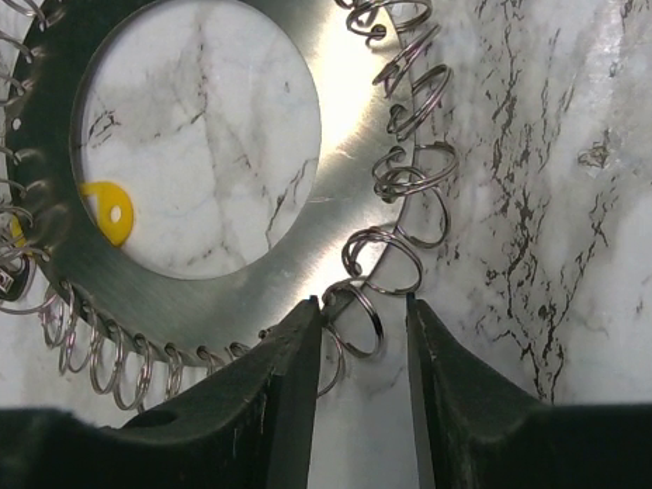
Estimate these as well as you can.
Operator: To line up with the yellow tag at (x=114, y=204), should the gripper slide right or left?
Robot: Left.
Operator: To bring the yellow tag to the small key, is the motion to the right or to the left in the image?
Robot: Left.
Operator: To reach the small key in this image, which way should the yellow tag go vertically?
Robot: Down.
